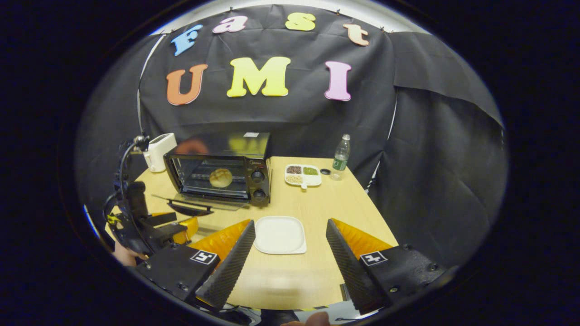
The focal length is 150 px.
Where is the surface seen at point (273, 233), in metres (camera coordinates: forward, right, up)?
(0.359, -0.048, -0.209)

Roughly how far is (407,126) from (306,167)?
2.425 ft

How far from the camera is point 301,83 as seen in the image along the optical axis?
701 millimetres

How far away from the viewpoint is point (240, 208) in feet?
1.42

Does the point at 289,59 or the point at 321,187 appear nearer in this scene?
the point at 321,187

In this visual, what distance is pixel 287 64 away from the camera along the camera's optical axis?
2.102 feet

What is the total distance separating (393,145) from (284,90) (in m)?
0.82

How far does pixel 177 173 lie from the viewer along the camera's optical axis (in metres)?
0.38

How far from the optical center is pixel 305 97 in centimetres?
74.1

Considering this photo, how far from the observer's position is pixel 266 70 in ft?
2.14

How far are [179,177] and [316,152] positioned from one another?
76.2 cm

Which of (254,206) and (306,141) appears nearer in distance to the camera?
(254,206)

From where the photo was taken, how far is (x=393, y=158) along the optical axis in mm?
821

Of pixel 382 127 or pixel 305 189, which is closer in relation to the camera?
pixel 305 189

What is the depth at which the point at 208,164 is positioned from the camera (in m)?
0.55

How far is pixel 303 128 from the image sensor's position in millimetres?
827

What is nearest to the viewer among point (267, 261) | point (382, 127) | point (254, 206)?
point (267, 261)

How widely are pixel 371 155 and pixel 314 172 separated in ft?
1.94

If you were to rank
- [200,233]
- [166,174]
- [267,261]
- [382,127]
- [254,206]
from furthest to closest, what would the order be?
1. [382,127]
2. [166,174]
3. [254,206]
4. [200,233]
5. [267,261]

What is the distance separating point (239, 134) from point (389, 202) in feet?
3.39

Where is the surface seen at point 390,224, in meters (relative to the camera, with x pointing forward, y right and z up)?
(0.772, 0.706, -0.472)

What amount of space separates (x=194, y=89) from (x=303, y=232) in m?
0.99

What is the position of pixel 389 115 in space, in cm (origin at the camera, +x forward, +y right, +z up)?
(79.7, 69.4, 40.7)
